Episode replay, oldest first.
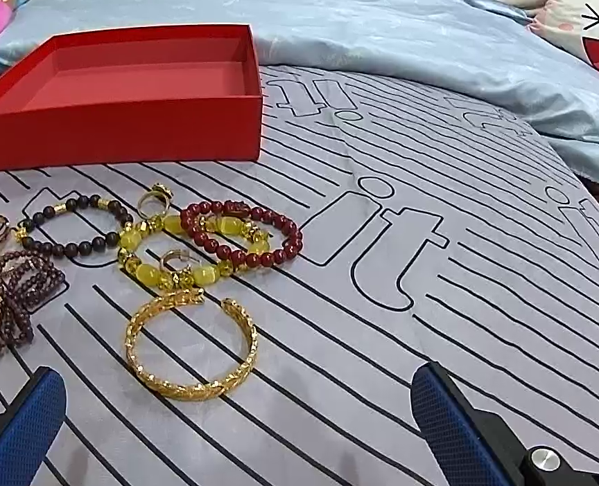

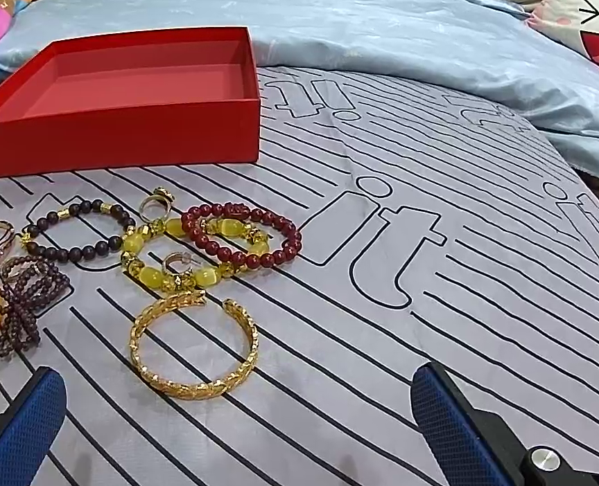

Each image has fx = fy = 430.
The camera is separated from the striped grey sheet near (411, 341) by 20.4cm.
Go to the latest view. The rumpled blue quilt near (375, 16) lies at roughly 63.6cm from the camera.
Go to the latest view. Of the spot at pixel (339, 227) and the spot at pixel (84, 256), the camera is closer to the spot at pixel (84, 256).
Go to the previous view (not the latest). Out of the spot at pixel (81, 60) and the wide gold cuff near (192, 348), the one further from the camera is the spot at pixel (81, 60).
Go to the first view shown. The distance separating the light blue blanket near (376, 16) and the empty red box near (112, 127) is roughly 54.0cm.
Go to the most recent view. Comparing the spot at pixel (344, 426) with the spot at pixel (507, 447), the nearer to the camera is the spot at pixel (507, 447).
